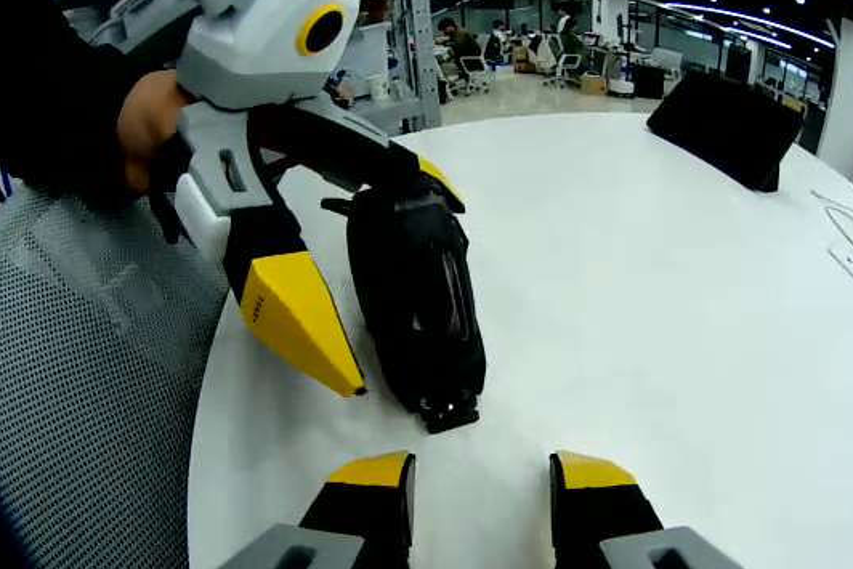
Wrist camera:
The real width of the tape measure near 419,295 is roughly 0.05 m.
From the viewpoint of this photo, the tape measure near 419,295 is 0.12 m away.
